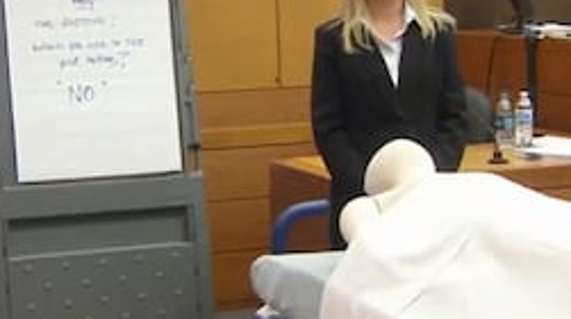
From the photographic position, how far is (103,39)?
492cm

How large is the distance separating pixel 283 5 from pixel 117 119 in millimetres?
1037

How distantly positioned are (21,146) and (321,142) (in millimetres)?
1204

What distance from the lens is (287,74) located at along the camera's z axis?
225 inches

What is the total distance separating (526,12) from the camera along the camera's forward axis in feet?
20.3

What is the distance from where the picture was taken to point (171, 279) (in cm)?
497

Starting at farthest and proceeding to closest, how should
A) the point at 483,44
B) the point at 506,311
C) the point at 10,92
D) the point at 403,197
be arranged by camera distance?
the point at 483,44, the point at 10,92, the point at 403,197, the point at 506,311

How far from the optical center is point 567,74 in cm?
519

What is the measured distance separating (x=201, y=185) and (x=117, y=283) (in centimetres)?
43

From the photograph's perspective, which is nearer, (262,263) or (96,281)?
(262,263)

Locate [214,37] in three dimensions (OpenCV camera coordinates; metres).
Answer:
(-0.27, -0.46, 5.60)

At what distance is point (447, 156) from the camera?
13.5 ft

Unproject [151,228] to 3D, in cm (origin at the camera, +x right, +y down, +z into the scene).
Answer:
(-45, 23, 496)

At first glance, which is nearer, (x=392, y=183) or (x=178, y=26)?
(x=392, y=183)

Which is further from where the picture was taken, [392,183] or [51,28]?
[51,28]

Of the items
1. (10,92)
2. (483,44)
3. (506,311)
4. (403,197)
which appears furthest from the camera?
(483,44)

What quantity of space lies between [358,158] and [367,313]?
1.55m

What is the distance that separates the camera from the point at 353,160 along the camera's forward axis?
4.00 meters

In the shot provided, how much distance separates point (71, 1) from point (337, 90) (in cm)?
124

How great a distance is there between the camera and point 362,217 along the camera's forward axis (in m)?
2.75

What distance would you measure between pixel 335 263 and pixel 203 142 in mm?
2530

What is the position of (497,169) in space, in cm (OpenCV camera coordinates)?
(64, 3, 442)

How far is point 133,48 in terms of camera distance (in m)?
4.95
